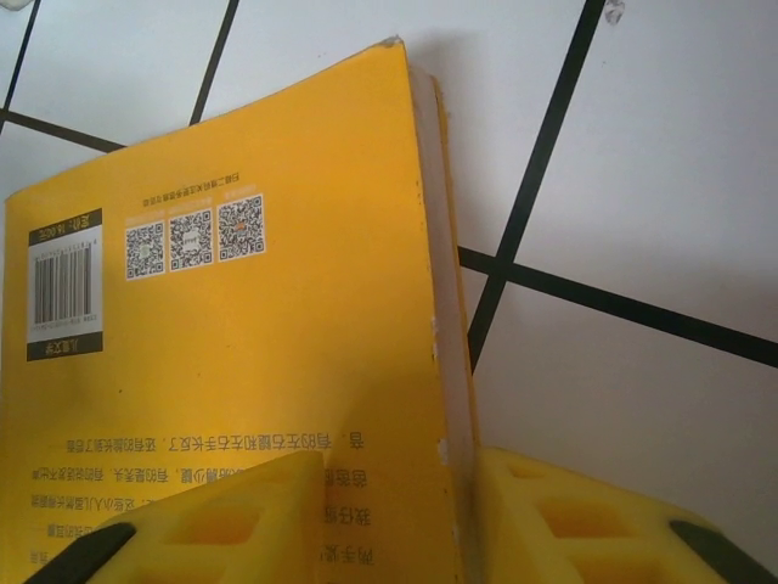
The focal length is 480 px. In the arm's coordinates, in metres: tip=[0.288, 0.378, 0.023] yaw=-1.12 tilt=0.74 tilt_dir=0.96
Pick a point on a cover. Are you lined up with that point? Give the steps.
Cover: at (316, 292)
Spot straight below the gripper: (399, 474)
Offset right in the image ≈ -0.015 m
Offset up in the image ≈ 0.036 m
Image right, in the arm's axes = (cos(yaw), sin(yaw)) = (cos(-1.12), sin(-1.12)) = (0.436, -0.900)
Image up, in the arm's axes = (-sin(yaw), cos(yaw)) = (0.900, 0.436)
Move = offset right · image right + offset up · image up = -0.015 · (0.436, -0.900) + 0.036 · (0.900, 0.436) = (0.026, 0.029) m
Target = tip + move = (0.288, 0.378) + (0.026, 0.029) = (0.314, 0.407) m
Distance to move = √(0.026² + 0.029²) = 0.039 m
Lined up (within 0.02 m)? 0.039 ≥ 0.02, so no
